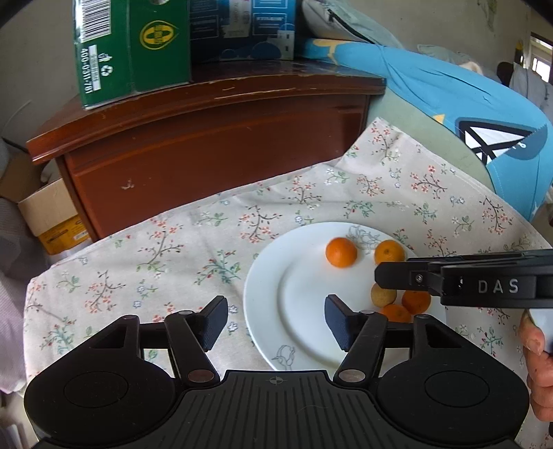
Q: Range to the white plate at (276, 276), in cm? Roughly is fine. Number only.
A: 25
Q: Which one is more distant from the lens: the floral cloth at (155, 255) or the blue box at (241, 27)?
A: blue box
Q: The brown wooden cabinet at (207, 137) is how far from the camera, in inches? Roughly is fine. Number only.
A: 11
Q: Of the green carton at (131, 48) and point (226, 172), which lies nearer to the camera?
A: green carton at (131, 48)
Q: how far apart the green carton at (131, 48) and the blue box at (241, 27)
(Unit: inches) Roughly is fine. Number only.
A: 13
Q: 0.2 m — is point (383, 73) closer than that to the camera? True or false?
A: false
